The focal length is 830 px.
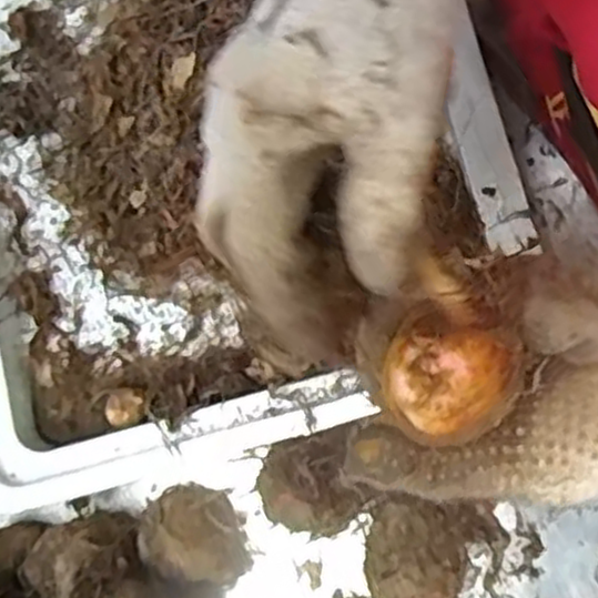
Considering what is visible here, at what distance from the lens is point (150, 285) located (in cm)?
44.9

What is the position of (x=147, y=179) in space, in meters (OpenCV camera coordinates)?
(-0.078, -0.064, 0.441)

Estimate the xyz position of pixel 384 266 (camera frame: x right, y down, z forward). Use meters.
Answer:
(0.027, -0.010, 0.257)

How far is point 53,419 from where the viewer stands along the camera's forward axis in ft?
1.505

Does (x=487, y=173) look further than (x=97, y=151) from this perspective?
No

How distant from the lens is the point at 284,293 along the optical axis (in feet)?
0.856

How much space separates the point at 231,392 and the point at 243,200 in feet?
0.618

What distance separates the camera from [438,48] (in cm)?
24.6

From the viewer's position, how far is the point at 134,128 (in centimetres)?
44.2

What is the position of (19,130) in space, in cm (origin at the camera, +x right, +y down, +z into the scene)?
(-15.1, -9.4, 46.6)

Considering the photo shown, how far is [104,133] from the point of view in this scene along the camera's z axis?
1.468 ft

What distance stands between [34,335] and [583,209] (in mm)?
299

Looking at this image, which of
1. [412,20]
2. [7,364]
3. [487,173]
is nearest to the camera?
[412,20]

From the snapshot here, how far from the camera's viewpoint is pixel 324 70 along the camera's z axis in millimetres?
241

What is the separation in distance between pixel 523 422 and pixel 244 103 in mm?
134

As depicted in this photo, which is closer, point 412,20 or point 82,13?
point 412,20

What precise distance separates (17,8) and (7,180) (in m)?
0.098

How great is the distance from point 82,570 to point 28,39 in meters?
0.275

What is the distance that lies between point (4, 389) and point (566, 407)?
287mm

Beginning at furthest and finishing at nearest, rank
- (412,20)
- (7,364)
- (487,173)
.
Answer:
(7,364), (487,173), (412,20)

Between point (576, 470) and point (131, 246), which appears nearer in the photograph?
point (576, 470)

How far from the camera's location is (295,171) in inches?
9.85

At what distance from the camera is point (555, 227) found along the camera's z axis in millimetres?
442
